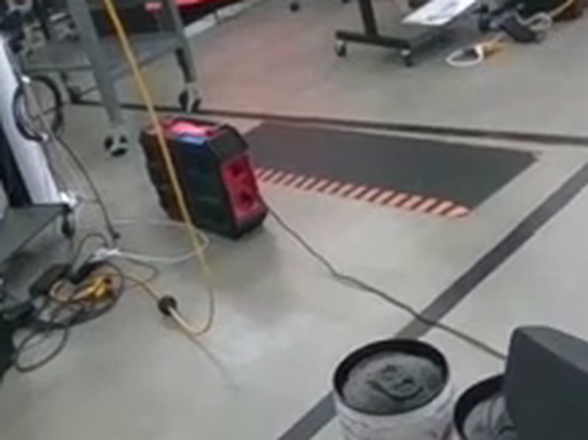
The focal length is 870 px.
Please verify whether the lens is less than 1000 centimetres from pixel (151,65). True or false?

true

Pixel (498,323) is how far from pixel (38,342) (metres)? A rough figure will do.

1.48

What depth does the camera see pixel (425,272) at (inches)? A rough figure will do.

108

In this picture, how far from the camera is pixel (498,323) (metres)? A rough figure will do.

2.44

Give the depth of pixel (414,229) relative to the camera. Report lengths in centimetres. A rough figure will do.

299

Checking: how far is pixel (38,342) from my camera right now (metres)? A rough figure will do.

2.89

